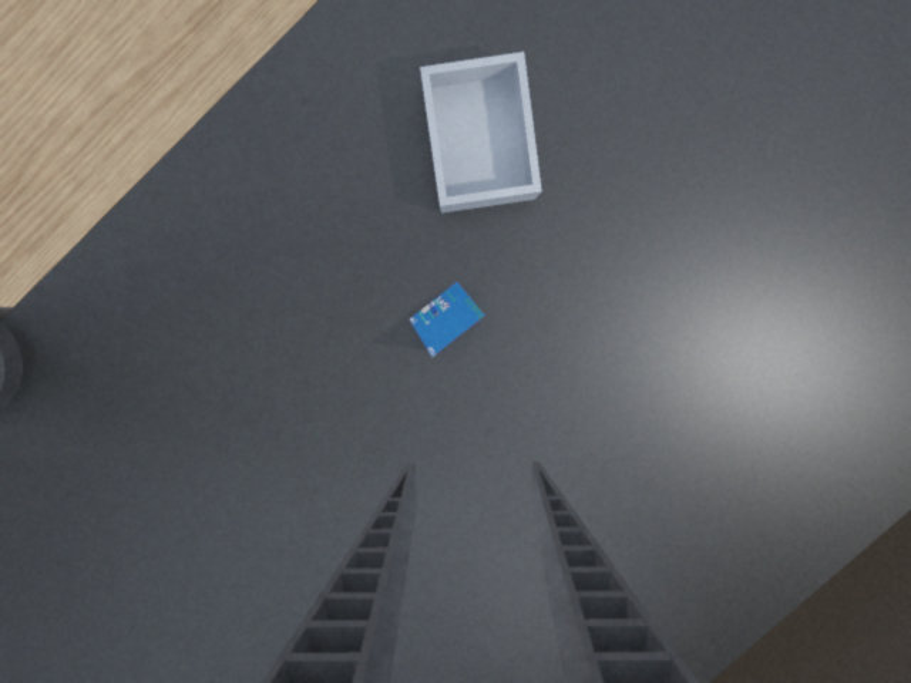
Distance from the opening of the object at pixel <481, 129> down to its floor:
1.0 inches
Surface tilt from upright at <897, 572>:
0 deg
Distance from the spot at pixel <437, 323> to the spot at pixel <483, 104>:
6.7 inches
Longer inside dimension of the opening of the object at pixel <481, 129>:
3.4 inches
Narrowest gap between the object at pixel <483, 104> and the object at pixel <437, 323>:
2.1 inches
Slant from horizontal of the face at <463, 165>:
0 deg
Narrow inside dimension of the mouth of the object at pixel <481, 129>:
2.5 inches
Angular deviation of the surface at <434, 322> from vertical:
37 deg
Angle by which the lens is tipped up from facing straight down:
5 deg
